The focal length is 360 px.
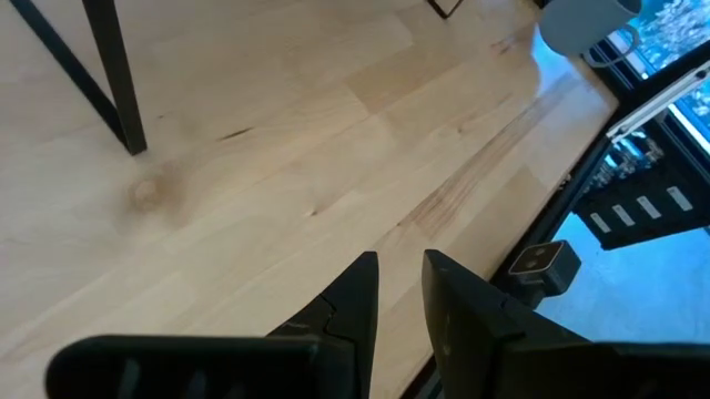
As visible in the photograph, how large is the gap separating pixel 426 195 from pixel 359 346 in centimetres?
28.4

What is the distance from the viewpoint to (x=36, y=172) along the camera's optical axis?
0.220 meters

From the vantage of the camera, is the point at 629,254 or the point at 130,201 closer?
the point at 130,201

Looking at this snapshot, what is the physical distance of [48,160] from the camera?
0.738 ft

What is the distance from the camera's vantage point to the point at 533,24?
55.0cm

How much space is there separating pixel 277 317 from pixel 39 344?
129 millimetres

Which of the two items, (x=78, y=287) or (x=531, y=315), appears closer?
(x=531, y=315)

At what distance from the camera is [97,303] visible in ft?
0.685

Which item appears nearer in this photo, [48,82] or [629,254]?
[48,82]

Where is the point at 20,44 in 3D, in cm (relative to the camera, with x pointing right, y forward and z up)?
(-23.1, 24.4, 10.8)

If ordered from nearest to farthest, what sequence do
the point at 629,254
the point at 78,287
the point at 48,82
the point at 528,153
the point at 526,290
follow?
the point at 78,287 < the point at 48,82 < the point at 526,290 < the point at 528,153 < the point at 629,254

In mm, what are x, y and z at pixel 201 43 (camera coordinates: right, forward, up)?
(-132, 301, 135)

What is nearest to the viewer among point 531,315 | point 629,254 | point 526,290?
point 531,315

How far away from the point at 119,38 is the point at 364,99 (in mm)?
224

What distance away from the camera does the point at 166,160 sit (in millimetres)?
255

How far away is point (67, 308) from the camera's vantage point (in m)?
0.202

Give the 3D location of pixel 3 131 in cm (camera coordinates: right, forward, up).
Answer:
(-22.0, 22.1, 4.5)

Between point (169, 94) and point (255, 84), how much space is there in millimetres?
69

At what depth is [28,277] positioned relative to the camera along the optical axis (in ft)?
0.658

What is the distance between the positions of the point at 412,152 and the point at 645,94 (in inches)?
17.16

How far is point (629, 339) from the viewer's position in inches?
59.93

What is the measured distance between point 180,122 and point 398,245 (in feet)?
0.649

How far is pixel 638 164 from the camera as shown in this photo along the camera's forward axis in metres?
0.596
